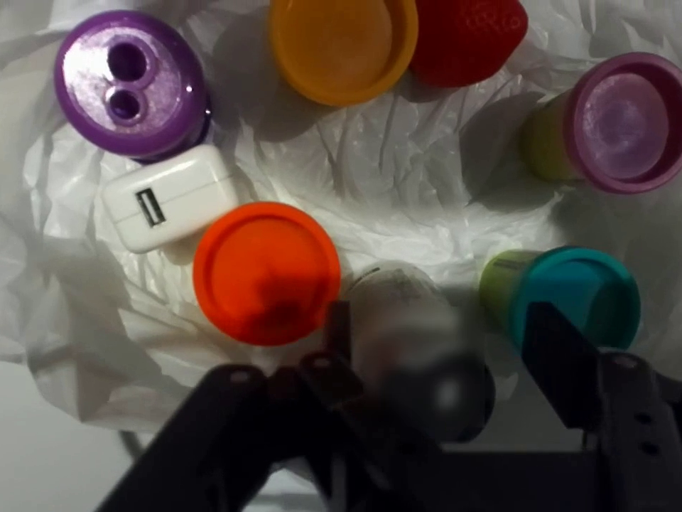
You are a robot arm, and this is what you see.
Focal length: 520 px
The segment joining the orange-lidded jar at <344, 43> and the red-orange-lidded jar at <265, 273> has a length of 8.3 cm.
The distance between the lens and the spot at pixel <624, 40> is 22.7 cm.
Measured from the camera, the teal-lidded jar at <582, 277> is 19.8 cm away.
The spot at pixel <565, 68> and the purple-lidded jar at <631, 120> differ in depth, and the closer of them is the purple-lidded jar at <631, 120>.
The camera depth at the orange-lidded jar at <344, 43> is 17.7 cm.
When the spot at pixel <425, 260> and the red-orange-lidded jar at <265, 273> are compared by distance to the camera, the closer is the red-orange-lidded jar at <265, 273>.
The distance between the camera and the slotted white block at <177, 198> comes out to 18.3 cm.
